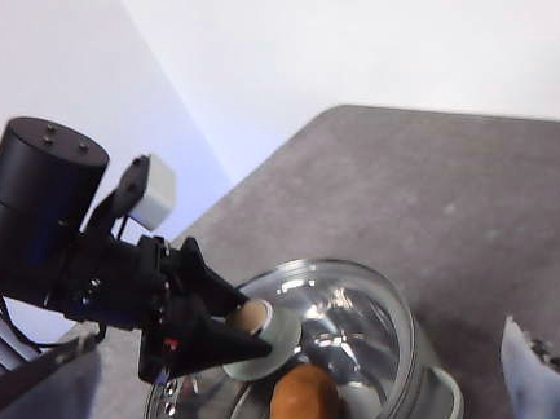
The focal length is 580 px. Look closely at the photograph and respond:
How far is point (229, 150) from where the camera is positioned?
1598 mm

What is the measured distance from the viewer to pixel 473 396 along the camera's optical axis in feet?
1.724

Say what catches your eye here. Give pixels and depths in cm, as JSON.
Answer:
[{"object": "smooth oval potato", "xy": [305, 414], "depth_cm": 42.9}]

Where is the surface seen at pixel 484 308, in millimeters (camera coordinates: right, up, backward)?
(214, -104, -599)

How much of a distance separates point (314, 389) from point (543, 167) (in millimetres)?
456

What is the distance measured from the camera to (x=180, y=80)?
1.528 metres

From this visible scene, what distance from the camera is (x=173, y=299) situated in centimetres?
41.8

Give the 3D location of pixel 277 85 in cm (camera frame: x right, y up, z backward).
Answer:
(-0.5, 25.7, -122.9)

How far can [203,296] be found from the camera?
0.463 m

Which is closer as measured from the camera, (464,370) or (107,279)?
(107,279)

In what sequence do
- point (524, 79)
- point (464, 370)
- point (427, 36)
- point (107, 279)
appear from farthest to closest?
point (427, 36), point (524, 79), point (464, 370), point (107, 279)

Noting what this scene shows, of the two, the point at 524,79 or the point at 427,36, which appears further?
the point at 427,36

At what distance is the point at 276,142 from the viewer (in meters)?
1.387

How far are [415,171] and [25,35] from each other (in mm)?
922

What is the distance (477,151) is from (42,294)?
627 millimetres

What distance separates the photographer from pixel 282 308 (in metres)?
0.507

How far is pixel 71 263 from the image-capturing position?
1.233ft

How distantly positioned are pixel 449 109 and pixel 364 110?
182mm
